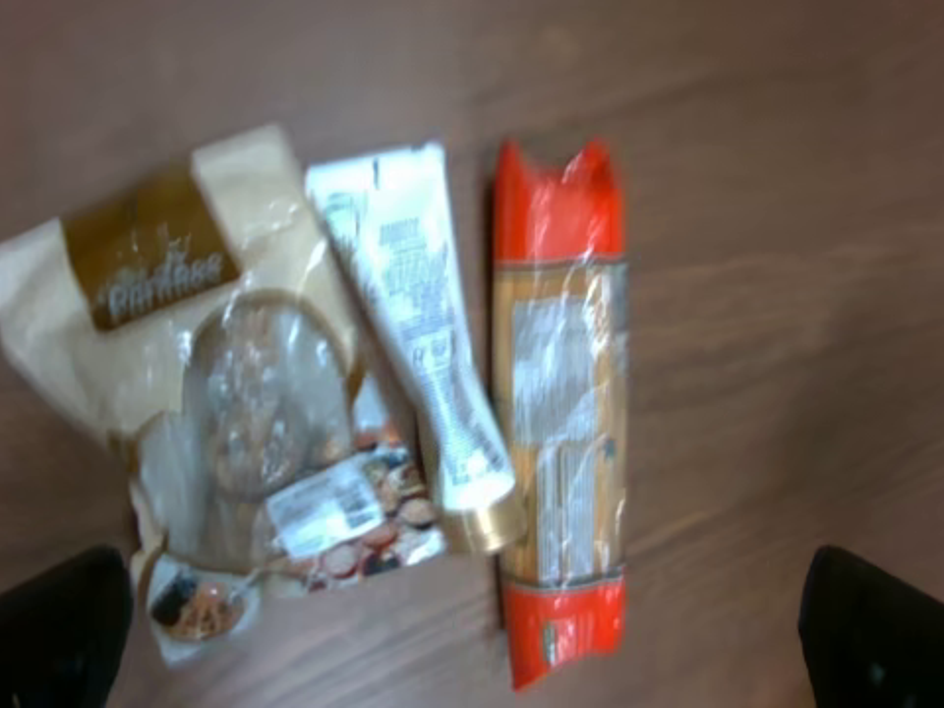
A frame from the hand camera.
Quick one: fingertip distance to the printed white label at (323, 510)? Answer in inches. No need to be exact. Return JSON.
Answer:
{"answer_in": 10}
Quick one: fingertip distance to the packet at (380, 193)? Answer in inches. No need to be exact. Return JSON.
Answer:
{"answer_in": 10}
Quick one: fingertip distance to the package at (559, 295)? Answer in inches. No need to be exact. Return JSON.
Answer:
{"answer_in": 10}
